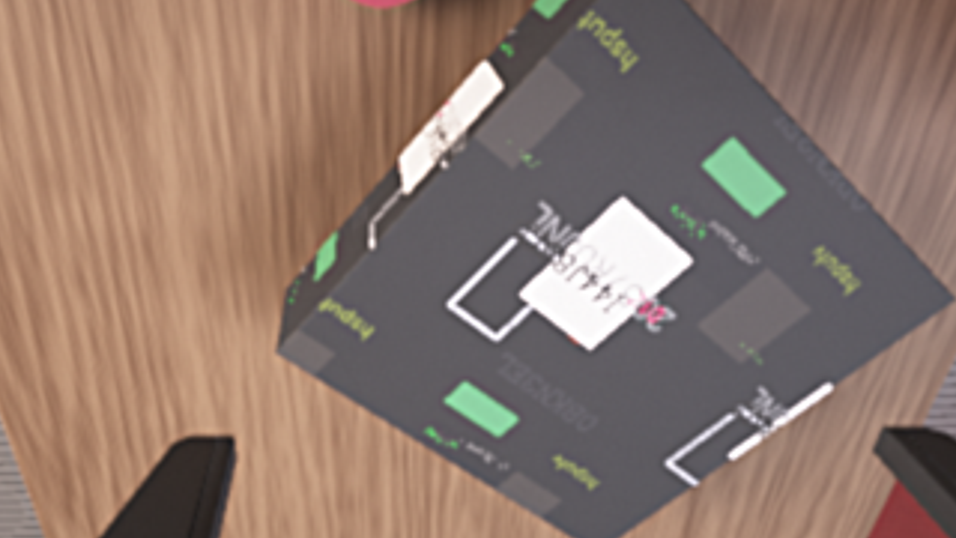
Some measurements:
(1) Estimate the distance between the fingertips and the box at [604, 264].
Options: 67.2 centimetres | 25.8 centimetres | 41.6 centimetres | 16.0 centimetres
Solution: 25.8 centimetres
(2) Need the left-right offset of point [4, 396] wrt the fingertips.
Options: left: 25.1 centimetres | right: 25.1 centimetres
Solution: left: 25.1 centimetres
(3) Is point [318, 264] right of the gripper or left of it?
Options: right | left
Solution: left
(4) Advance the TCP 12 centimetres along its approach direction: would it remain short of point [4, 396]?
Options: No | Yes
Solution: Yes
